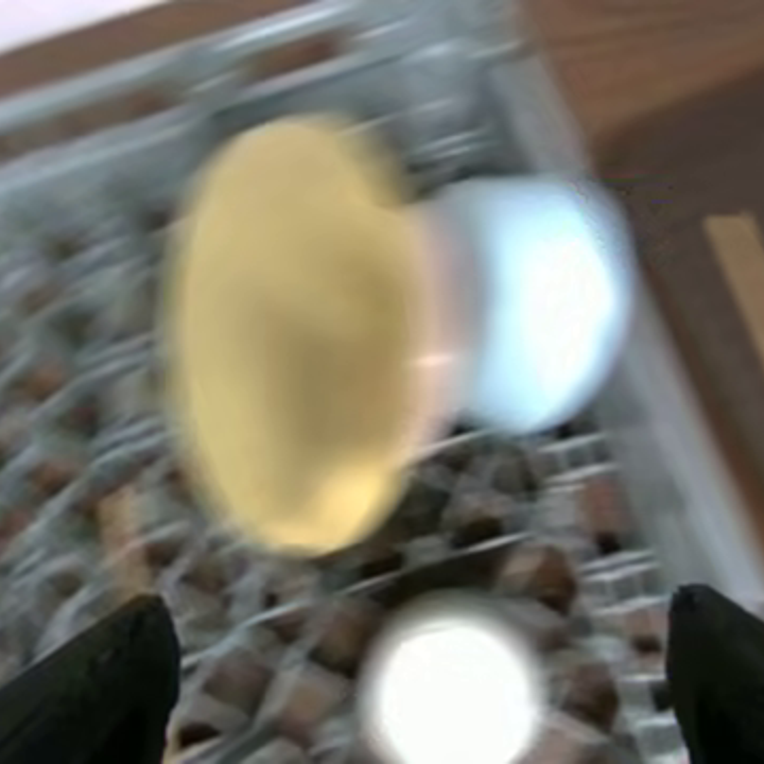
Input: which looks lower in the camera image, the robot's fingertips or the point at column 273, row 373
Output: The robot's fingertips.
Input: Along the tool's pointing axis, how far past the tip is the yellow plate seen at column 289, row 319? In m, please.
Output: 0.18 meters.
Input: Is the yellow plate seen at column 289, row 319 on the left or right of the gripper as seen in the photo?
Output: Left.
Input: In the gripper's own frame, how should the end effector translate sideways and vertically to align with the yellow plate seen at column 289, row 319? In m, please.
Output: Left: 0.04 meters, then down: 0.02 meters.
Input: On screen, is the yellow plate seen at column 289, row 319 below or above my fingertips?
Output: Above.
